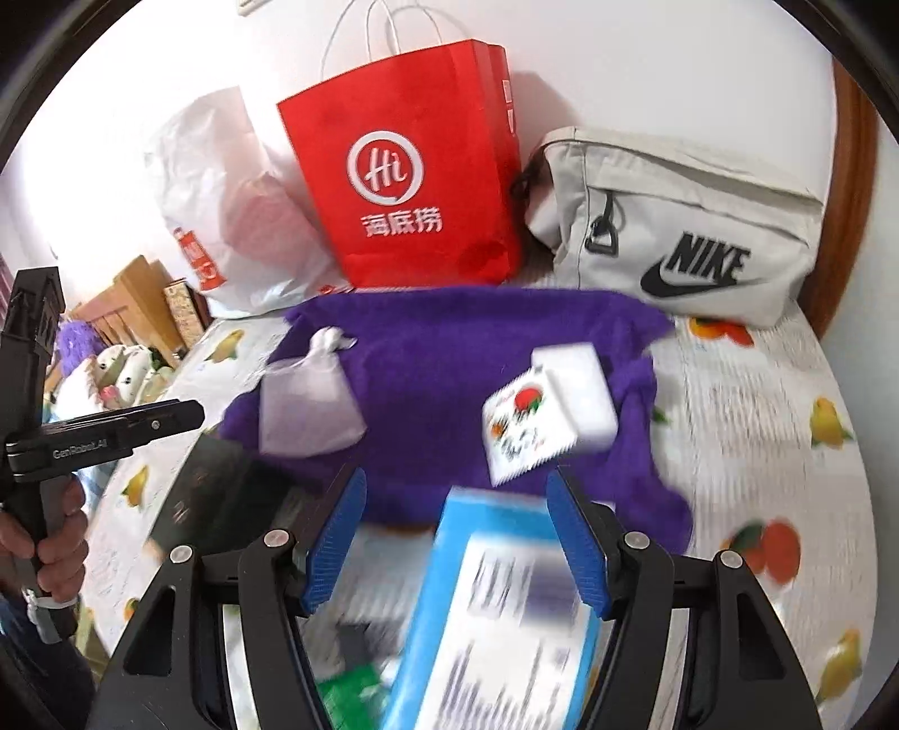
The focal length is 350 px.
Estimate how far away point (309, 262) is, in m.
0.410
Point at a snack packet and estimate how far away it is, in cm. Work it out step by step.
Pixel: (520, 430)
Endpoints: (483, 442), (561, 404)
Apparent size = sqrt((561 - 483)**2 + (442 - 404)**2) = 87 px
Actual size ~ 6.2 cm
Depth = focal length * actual size / apparent size = 350 * 6.2 / 87 = 24.9 cm
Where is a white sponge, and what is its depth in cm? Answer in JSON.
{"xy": [579, 382], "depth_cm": 23.3}
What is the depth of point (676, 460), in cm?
21.7
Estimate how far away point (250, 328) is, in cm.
43.2
